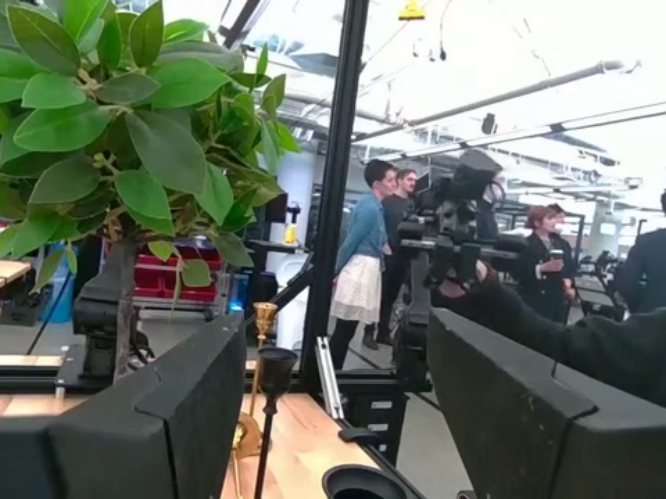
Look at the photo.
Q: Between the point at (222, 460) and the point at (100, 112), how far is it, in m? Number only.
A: 0.169
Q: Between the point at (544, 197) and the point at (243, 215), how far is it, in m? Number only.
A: 4.842
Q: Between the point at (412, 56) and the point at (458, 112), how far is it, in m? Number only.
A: 0.765
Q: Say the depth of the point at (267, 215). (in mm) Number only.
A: 3536
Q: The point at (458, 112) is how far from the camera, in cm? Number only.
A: 438.3
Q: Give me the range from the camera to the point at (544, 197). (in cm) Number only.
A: 461.2
